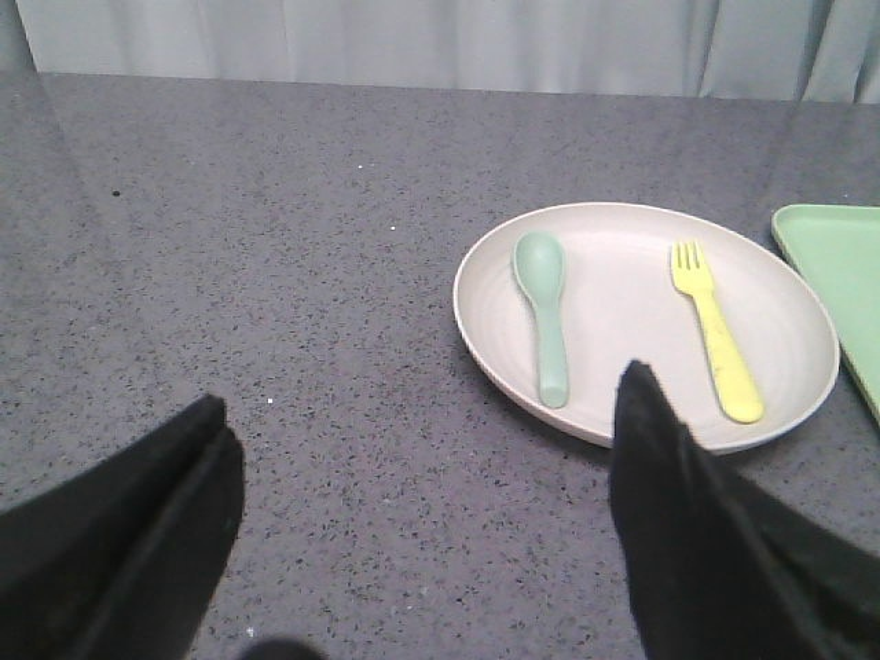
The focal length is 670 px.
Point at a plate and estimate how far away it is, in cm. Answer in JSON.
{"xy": [624, 315], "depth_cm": 44.5}
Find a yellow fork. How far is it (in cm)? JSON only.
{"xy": [737, 392], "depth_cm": 38.1}
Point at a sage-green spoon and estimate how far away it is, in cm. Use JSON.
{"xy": [539, 257], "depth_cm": 46.0}
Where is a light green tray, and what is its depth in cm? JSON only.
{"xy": [829, 241], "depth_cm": 51.3}
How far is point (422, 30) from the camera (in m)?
0.699
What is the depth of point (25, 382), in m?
0.397
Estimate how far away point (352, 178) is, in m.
0.587
